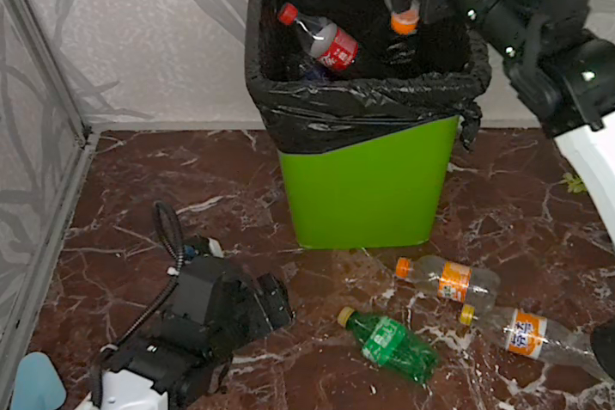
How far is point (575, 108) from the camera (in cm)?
51.9
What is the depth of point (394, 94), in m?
0.751
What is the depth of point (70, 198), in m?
1.165
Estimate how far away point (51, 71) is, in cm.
113.6
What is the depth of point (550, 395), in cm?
90.1
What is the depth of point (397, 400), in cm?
89.7
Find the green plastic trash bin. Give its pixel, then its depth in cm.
(384, 191), 95.7 cm
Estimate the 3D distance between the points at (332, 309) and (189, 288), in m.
0.378
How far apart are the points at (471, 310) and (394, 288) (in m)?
0.130
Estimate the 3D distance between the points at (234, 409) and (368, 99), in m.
0.477
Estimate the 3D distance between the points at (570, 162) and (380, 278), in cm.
51.4
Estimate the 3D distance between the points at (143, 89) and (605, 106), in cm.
93.7
